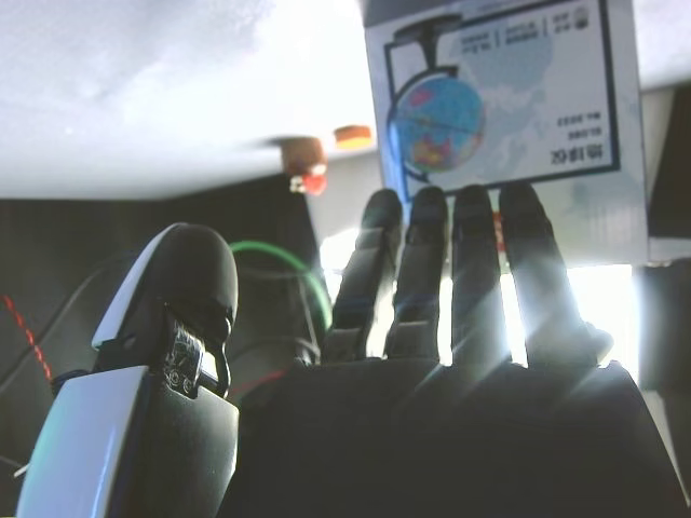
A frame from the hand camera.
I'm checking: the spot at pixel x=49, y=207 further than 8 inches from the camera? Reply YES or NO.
YES.
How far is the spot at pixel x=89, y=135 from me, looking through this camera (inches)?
Maybe 10.3 inches.
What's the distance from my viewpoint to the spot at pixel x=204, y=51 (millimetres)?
Approximately 176 millimetres.
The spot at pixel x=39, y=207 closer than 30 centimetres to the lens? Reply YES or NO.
NO.
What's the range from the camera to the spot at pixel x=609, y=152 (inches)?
Maybe 6.7 inches.
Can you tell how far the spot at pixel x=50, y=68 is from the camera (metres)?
I'd estimate 0.158 metres.
